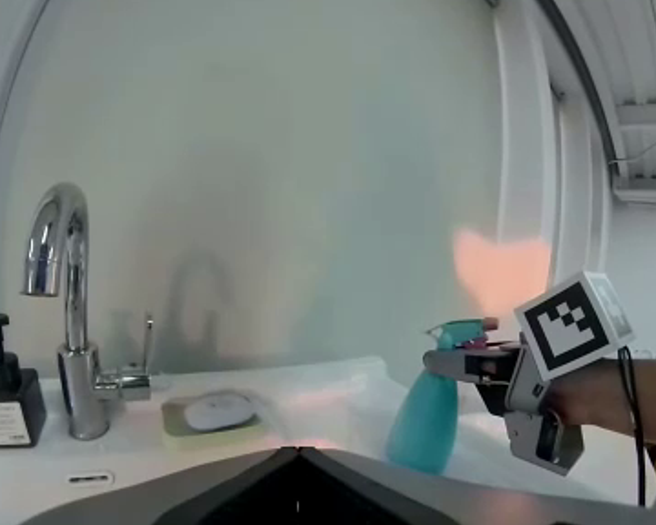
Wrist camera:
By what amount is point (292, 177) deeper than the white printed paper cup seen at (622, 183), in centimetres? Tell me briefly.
I don't see a white printed paper cup.
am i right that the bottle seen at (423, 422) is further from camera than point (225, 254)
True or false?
False.
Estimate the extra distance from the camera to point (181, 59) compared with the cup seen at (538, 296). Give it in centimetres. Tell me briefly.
I can't tell, because I don't see any cup.
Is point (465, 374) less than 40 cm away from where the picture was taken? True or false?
True.
